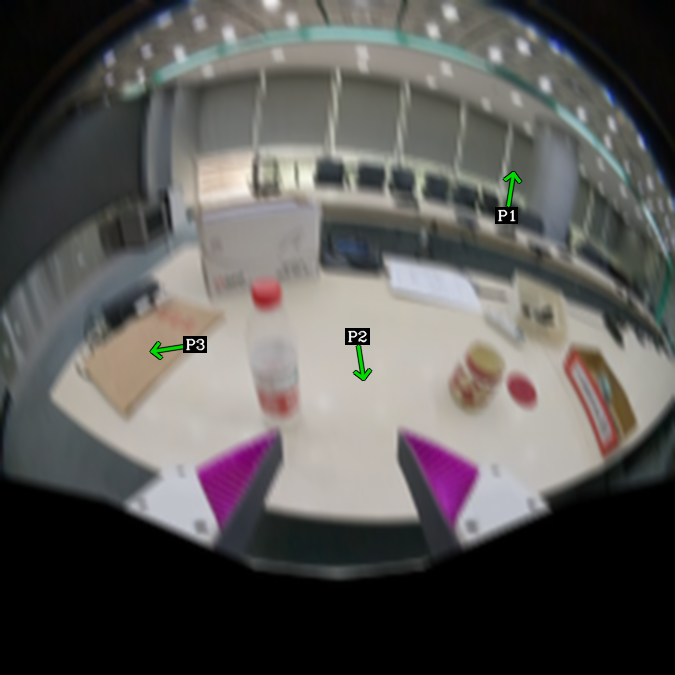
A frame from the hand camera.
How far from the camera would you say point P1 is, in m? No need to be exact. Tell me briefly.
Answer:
Looks like 4.27 m.
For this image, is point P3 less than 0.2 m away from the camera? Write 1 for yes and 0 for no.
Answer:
0
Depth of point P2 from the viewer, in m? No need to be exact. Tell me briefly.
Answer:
Roughly 0.47 m.
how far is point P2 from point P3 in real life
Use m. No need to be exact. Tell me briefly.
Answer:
It's about 0.45 m.
